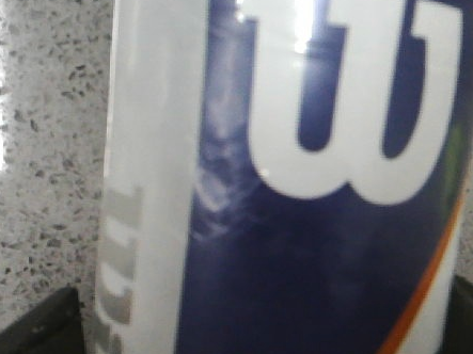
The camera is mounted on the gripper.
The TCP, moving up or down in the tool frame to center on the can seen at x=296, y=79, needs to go 6 centimeters up.
